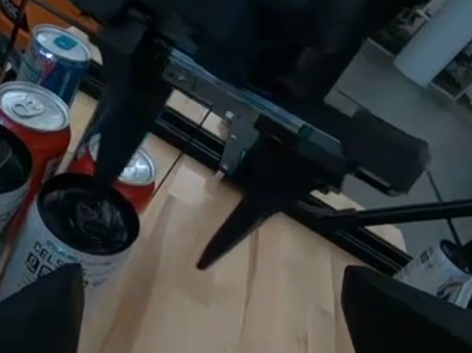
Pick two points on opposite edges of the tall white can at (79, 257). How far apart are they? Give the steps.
True span: about 5.0 cm
Opposite edges: (23, 229), (113, 274)
Apparent span = sqrt((113 - 23)^2 + (274 - 229)^2) = 101 px
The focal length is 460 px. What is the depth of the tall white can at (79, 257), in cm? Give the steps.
Depth = focal length * true span / apparent span = 460 * 5.0 / 101 = 22.8 cm
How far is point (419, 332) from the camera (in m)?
0.081
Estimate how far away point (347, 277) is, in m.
0.109
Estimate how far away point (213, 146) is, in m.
0.755
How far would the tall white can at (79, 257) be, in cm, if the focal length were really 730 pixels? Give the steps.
Depth = focal length * true span / apparent span = 730 * 5.0 / 101 = 36.1 cm
